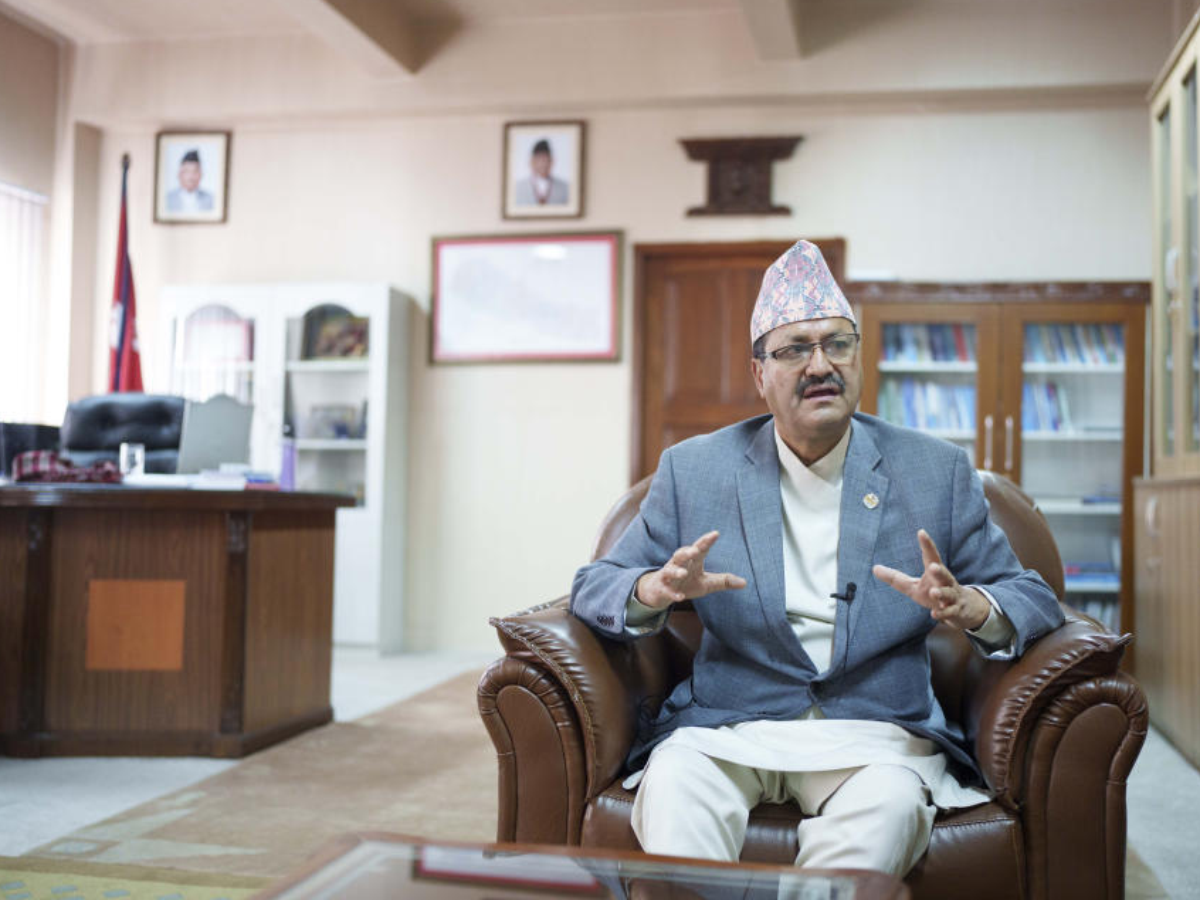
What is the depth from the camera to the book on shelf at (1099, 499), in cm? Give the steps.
Opposite edges: (1081, 498), (1122, 499)
Actual span across the line of sight ≈ 19.1 cm
Span in the image = √((1122 - 1081)² + (499 - 498)²) = 41 px
Focal length ≈ 1090 px
Depth = focal length × actual span / span in the image = 1090 × 19.1 / 41 = 507.8 cm
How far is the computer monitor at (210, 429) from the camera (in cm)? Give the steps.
Opposite edges: (215, 395), (215, 470)
Actual span across the line of sight ≈ 25.5 cm
Span in the image = 470 - 395 = 75 px
Depth = focal length × actual span / span in the image = 1090 × 25.5 / 75 = 370.6 cm
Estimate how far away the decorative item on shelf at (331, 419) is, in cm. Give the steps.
Opposite edges: (305, 421), (359, 422)
Actual span across the line of sight ≈ 28.3 cm
Span in the image = √((359 - 305)² + (422 - 421)²) = 54 px
Depth = focal length × actual span / span in the image = 1090 × 28.3 / 54 = 571.2 cm
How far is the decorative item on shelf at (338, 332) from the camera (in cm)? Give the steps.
Opposite edges: (300, 332), (369, 332)
Actual span across the line of sight ≈ 35.6 cm
Span in the image = 369 - 300 = 69 px
Depth = focal length × actual span / span in the image = 1090 × 35.6 / 69 = 562.4 cm
